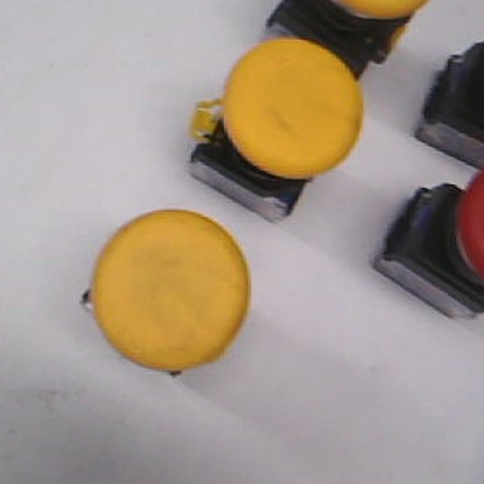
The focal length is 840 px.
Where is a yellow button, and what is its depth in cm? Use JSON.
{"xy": [173, 278], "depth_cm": 20.2}
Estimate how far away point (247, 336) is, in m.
0.276
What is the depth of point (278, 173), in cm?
21.9
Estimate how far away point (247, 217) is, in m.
0.286
